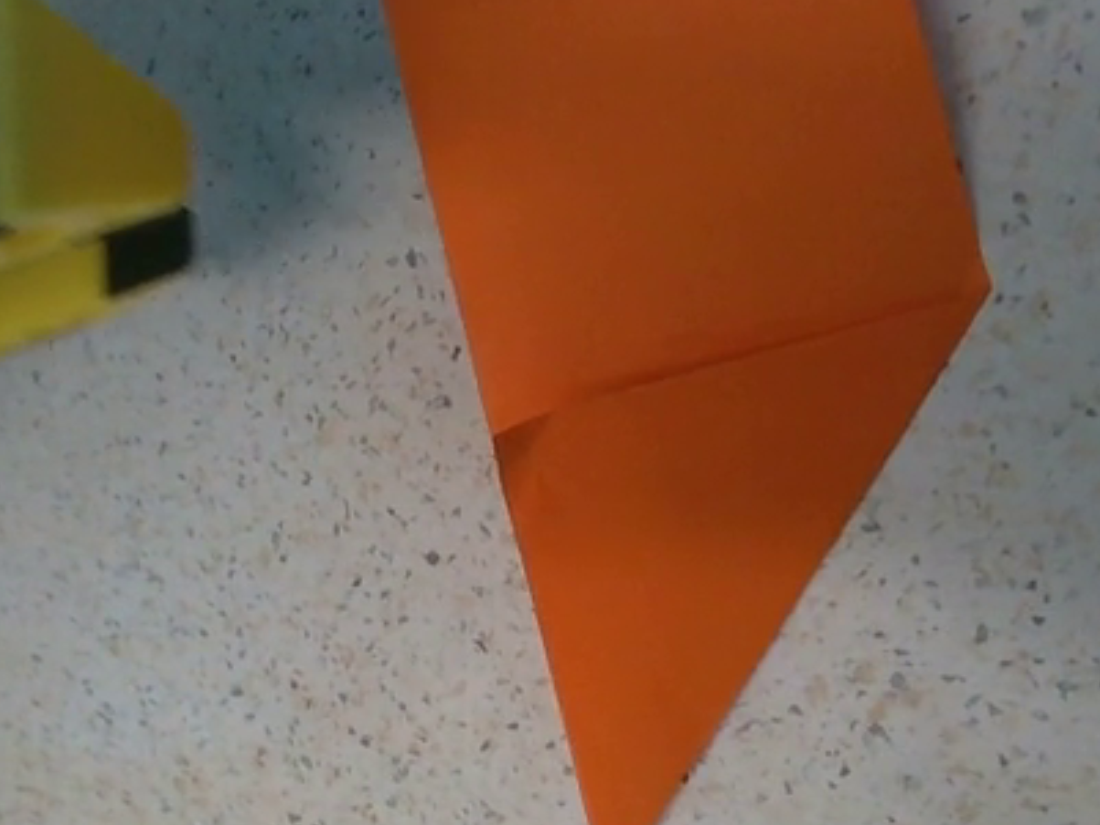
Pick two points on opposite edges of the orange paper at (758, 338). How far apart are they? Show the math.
Actual size: about 9.5 cm
Opposite edges: (483, 406), (989, 282)
Apparent size = sqrt((989 - 483)^2 + (406 - 282)^2) = 521 px
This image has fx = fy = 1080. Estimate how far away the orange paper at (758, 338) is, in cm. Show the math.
Distance from the camera = focal length * actual size / apparent size = 1080 * 9.5 / 521 = 19.7 cm
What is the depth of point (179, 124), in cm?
17.6
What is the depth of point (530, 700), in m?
0.231
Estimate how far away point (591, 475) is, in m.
0.212
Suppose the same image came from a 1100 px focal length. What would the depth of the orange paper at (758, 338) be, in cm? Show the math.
Distance from the camera = focal length * actual size / apparent size = 1100 * 9.5 / 521 = 20.1 cm
